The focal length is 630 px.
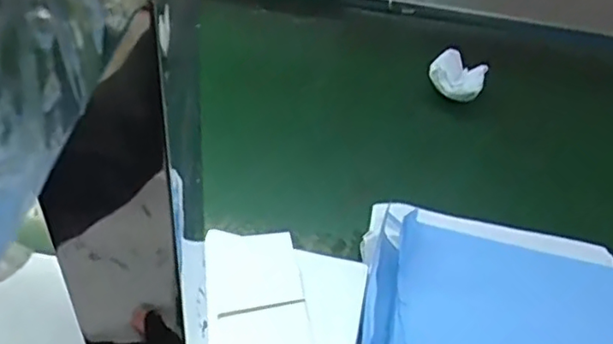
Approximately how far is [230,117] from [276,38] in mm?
218

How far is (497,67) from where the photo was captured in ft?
3.731

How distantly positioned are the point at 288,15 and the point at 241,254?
0.689 meters

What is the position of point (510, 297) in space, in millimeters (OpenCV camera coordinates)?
(303, 186, 931)

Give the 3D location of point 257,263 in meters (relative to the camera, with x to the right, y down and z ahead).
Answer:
(-0.060, 0.111, 0.760)

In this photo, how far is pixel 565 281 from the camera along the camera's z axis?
85.7 cm

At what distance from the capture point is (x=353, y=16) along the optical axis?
121.8cm

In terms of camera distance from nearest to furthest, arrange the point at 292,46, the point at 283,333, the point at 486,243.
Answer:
the point at 283,333
the point at 486,243
the point at 292,46

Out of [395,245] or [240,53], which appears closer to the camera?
[395,245]

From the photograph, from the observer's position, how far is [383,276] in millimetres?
750

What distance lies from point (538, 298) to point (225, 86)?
829mm

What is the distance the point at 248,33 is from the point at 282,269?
0.755 meters

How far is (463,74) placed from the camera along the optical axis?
1202mm

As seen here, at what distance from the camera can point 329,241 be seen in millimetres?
887

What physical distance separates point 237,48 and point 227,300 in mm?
781

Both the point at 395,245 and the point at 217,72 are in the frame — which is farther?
the point at 217,72

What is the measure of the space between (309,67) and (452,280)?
0.578 meters

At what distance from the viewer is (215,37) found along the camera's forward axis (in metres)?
1.400

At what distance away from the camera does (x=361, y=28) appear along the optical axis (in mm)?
1215

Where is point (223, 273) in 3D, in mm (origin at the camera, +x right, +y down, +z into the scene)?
(-100, 123, 763)

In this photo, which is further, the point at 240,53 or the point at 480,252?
the point at 240,53

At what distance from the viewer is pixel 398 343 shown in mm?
709

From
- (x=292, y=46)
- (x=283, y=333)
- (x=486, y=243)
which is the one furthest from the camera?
(x=292, y=46)
